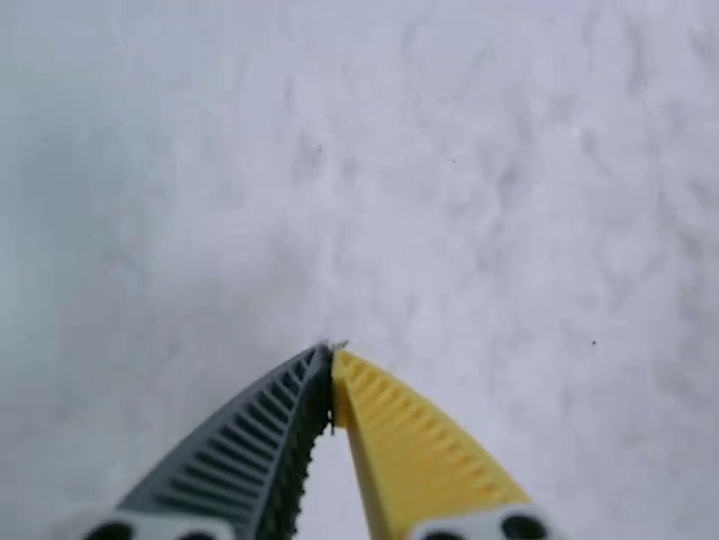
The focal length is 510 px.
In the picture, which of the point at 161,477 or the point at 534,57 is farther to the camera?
the point at 534,57

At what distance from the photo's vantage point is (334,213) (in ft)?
0.522

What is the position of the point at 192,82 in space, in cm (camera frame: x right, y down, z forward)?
(-5.1, -5.9, 16.8)

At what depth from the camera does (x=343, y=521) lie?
0.507ft

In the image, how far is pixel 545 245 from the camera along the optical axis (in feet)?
0.504

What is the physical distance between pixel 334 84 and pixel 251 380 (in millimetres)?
96

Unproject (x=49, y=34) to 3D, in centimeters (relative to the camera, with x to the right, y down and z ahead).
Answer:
(-10.1, -7.7, 17.3)

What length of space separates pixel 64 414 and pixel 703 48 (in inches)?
8.90

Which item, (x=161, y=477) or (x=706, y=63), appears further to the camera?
(x=706, y=63)

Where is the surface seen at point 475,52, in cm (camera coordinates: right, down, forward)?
(4.0, -6.5, 15.9)

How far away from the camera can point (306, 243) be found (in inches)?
6.27

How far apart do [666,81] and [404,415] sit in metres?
0.129

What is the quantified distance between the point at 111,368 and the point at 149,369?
0.012 m

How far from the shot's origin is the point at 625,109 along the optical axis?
15.3 centimetres

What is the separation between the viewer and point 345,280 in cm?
15.8

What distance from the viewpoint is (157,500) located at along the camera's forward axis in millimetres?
81

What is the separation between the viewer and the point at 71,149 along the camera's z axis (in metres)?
0.171

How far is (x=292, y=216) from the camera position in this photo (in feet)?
0.525

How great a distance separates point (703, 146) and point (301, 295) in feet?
0.420

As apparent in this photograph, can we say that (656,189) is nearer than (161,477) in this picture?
No
